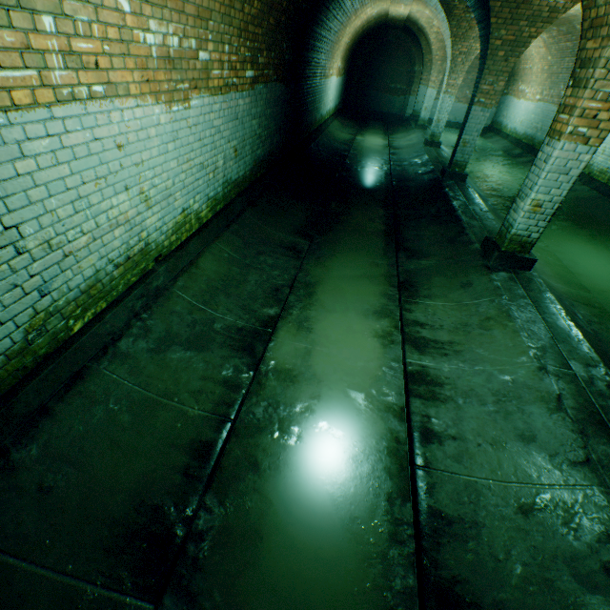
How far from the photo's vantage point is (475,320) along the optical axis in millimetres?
4082

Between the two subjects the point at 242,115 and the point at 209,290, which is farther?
the point at 242,115

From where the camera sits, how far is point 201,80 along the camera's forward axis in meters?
3.72

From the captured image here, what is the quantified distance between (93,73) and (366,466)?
387cm

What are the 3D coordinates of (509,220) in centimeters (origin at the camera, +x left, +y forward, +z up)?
(-323, 482, 133)

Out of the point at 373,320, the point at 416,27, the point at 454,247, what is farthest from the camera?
the point at 416,27

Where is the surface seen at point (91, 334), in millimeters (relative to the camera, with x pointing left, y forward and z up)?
(1903, 2713, -259)

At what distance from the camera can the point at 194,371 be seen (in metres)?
3.13

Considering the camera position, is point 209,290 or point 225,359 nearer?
point 225,359

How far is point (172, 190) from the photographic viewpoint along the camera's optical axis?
3629mm

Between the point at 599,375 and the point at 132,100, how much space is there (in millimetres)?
5374

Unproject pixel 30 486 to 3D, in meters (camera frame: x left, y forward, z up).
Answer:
(1.85, 2.06, -1.22)

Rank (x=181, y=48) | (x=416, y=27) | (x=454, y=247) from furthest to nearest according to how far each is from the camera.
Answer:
1. (x=416, y=27)
2. (x=454, y=247)
3. (x=181, y=48)

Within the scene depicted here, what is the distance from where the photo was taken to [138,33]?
2617mm

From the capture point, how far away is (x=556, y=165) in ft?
13.4

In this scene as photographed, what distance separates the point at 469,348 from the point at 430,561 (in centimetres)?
234

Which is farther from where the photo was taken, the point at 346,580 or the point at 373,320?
the point at 373,320

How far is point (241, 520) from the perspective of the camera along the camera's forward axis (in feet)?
7.61

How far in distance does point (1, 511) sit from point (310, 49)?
35.2ft

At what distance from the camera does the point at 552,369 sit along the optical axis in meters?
3.24

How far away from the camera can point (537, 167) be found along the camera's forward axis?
434 centimetres

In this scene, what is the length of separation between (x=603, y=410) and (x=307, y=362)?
290 centimetres

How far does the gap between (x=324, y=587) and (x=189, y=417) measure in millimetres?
1638
